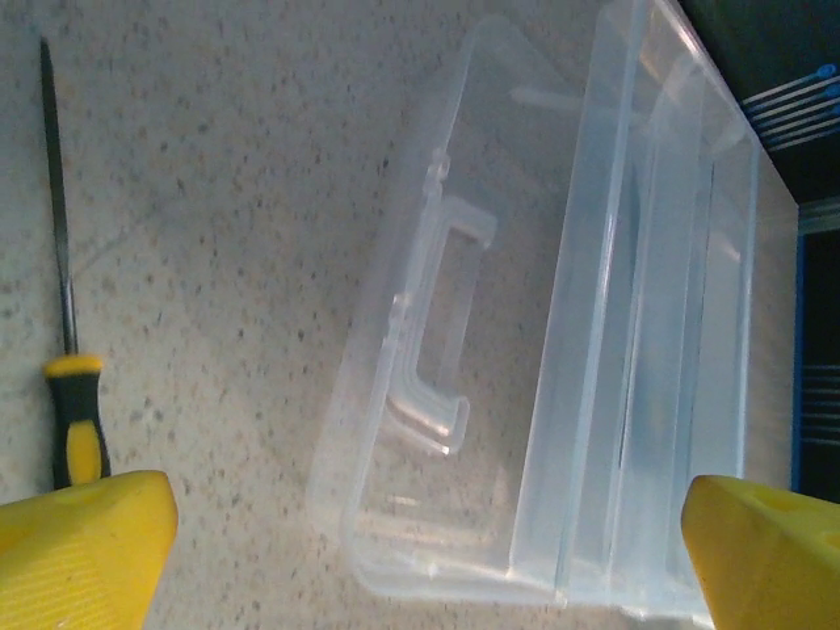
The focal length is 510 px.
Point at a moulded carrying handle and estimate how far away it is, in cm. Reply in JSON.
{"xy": [436, 412], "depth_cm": 26.8}
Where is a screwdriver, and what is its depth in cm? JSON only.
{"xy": [80, 453], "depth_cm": 16.5}
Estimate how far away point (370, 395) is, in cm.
25.2
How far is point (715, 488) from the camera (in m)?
0.08
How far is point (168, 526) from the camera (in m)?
0.09
